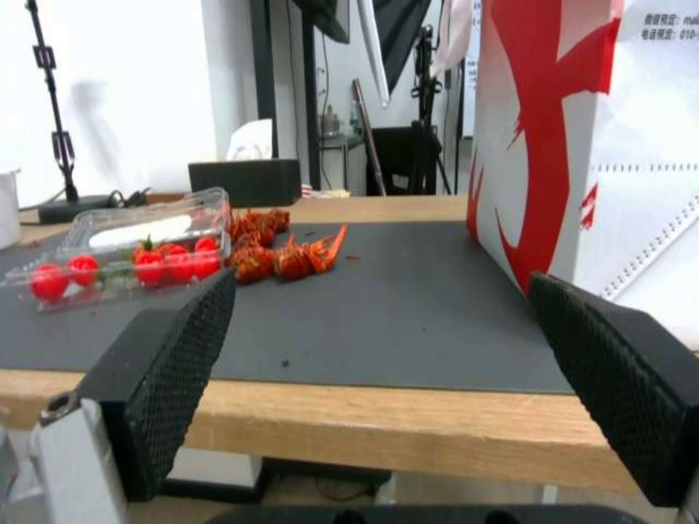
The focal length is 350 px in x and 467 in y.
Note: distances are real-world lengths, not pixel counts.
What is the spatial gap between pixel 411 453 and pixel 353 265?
0.809 ft

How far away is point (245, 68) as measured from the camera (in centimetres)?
101.5

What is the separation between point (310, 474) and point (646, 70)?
4.107 ft

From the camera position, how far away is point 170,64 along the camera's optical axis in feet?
2.767

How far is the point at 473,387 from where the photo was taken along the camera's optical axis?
0.736 ft

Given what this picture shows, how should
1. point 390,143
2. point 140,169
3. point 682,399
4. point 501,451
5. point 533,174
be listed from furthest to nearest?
point 390,143 > point 140,169 > point 533,174 > point 501,451 > point 682,399

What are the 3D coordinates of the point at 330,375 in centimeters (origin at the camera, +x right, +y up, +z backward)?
(-1.4, -5.8, -24.2)

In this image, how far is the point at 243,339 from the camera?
0.953 ft

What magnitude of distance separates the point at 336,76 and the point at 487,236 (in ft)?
8.569

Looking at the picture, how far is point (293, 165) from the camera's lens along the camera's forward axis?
31.52 inches

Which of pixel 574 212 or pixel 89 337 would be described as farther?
pixel 89 337

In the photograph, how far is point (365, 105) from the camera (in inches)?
103.73

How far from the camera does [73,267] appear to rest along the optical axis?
1.205 ft

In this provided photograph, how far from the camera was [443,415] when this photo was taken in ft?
0.679

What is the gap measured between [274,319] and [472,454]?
0.189 m

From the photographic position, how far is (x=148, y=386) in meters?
0.070

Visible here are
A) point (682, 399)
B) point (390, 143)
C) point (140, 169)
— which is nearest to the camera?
point (682, 399)

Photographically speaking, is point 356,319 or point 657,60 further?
point 356,319

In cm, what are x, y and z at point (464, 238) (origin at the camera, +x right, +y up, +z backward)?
(16.1, 2.6, -50.6)

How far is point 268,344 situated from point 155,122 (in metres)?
0.780

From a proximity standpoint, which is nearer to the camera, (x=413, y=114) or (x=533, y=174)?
(x=533, y=174)

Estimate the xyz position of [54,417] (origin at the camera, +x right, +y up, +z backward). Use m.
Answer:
(-0.052, -0.020, -0.061)

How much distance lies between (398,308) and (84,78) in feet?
3.289
